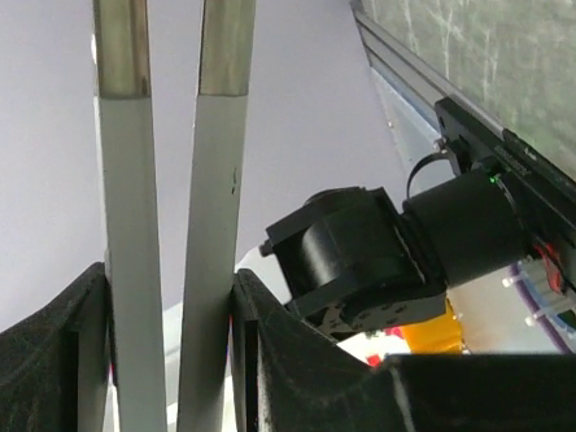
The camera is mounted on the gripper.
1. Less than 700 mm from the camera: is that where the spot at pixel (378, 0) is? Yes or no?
Yes.
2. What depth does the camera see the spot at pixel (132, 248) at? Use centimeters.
12 cm.
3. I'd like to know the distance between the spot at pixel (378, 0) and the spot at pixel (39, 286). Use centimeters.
51 cm.
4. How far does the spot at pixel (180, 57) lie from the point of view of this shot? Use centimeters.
56 cm.
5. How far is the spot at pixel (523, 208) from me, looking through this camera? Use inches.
13 in.
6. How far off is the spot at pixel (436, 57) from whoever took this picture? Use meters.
0.42 m.
